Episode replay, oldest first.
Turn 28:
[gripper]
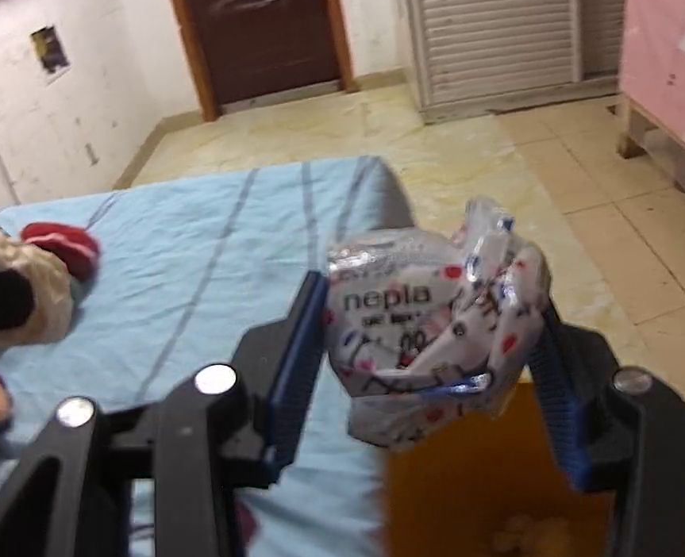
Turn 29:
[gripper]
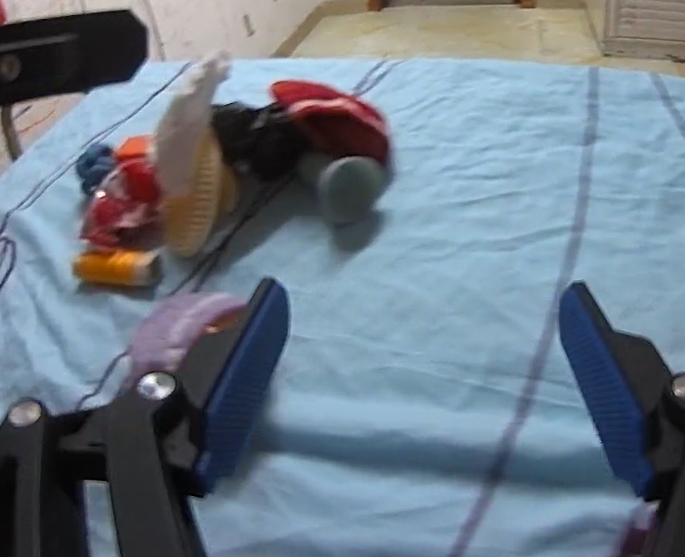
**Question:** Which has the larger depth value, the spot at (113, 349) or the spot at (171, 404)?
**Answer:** spot at (113, 349)

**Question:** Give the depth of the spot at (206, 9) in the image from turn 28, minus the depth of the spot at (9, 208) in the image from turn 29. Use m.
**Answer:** 1.95

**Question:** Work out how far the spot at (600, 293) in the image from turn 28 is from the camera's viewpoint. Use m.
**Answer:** 1.16

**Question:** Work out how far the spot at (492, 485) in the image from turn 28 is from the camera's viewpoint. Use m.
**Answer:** 0.42

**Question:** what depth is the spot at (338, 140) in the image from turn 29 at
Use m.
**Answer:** 0.25

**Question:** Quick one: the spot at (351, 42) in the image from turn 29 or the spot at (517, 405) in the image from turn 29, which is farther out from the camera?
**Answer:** spot at (351, 42) in the image from turn 29

